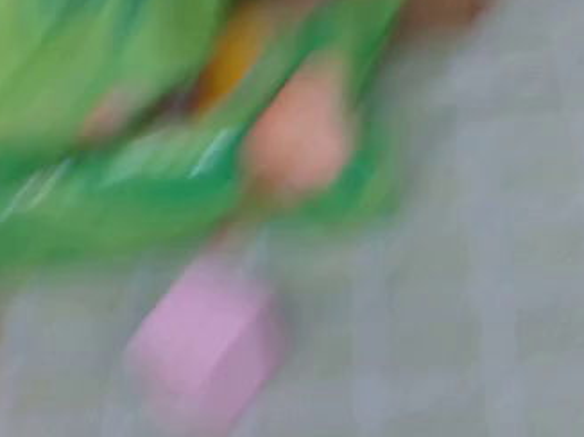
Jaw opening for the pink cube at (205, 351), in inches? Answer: ~1.9 in
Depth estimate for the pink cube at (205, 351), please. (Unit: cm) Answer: ~37.3 cm
